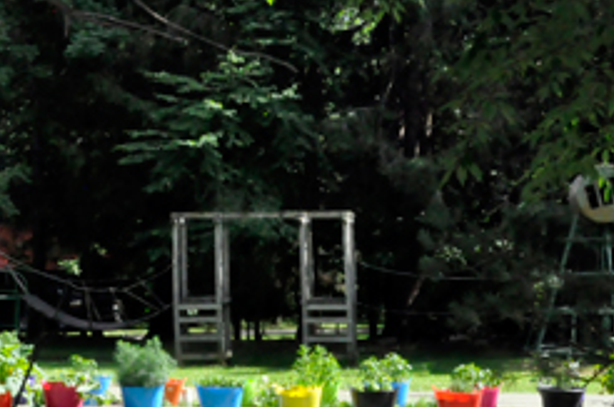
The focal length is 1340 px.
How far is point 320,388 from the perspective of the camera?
45.8ft

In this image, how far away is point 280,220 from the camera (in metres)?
24.2

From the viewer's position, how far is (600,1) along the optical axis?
424 centimetres

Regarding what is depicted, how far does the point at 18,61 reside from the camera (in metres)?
25.3

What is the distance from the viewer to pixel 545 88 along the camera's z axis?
4.35m

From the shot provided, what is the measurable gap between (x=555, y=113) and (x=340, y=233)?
2325 centimetres

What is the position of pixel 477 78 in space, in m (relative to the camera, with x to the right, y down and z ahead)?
(0.55, -0.40, 4.36)

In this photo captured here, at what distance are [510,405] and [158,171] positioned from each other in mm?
10674

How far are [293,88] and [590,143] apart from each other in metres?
18.6

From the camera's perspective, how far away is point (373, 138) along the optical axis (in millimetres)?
23886

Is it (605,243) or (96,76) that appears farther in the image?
(96,76)

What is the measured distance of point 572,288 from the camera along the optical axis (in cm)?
441

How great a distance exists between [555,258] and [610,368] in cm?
1931

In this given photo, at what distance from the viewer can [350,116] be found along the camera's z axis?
2411cm

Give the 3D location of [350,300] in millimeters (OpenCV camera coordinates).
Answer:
(691, 1552, 21286)

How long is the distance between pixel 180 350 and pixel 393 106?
6.96 metres

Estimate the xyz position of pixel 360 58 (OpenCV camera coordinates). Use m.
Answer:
(1.01, -2.73, 25.35)

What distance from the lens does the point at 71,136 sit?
26.6 meters

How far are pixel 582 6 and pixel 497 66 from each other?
1.12ft
